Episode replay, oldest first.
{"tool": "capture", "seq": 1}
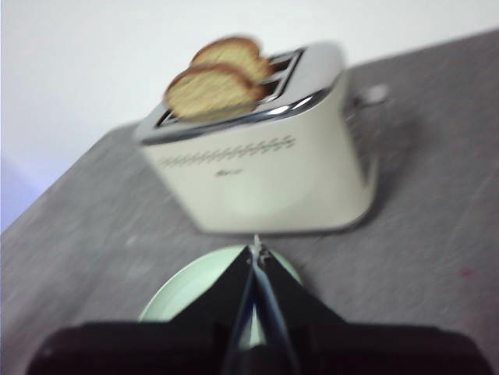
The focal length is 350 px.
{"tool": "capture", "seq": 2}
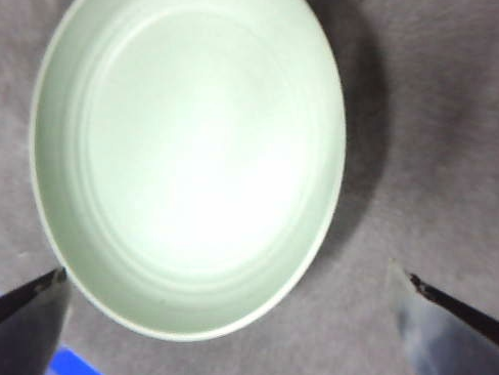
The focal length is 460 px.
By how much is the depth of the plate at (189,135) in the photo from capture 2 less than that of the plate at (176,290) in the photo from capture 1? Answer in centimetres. 17.3
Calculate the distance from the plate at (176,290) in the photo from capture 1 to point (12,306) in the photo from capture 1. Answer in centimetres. 33.8
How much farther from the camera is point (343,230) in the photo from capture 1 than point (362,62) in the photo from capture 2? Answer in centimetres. 20.4
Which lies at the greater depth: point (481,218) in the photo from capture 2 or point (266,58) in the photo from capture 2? point (266,58) in the photo from capture 2
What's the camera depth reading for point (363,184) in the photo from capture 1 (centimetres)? 38.2
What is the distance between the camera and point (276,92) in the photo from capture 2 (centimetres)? 22.4
